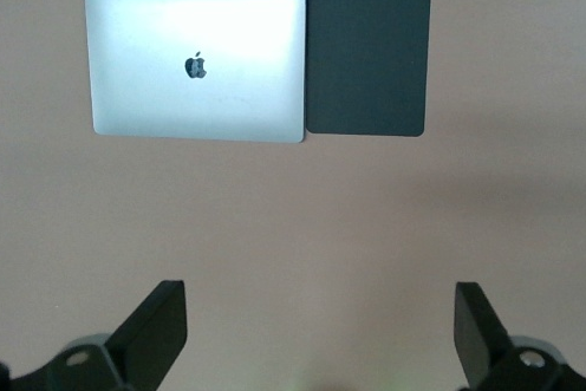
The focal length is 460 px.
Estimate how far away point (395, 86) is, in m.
0.628
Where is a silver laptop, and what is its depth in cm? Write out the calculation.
Position in the image: (201, 62)
Endpoints: (90, 60), (304, 64)
Size in pixels = √((304 − 90)² + (64 − 60)²) = 214 px
Real size ≈ 30.2 cm
Depth = focal length × real size / size in pixels = 460 × 30.2 / 214 = 64.9 cm
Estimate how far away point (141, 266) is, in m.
0.696
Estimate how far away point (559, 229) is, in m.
0.653
